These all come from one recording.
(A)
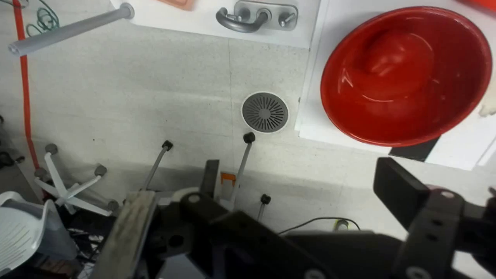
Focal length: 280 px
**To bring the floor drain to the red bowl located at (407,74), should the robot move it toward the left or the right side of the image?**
Right.

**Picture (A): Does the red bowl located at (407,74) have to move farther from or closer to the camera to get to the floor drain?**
Farther.

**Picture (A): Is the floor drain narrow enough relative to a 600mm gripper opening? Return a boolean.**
True

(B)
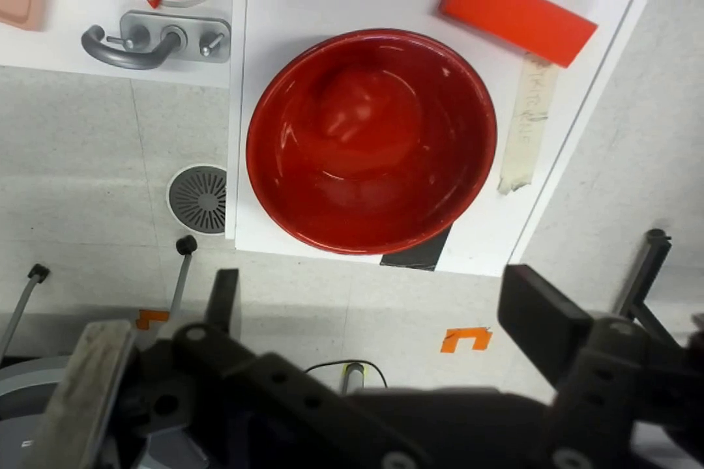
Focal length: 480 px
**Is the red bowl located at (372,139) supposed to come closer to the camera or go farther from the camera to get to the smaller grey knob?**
Farther.

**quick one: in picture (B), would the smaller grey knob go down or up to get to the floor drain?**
Down.

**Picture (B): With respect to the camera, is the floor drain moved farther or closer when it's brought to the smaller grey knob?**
Closer.

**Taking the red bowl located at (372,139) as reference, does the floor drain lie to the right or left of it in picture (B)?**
Left.

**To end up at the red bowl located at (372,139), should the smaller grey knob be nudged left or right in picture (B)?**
Right.

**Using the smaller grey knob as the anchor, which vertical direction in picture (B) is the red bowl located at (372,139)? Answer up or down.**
Down.

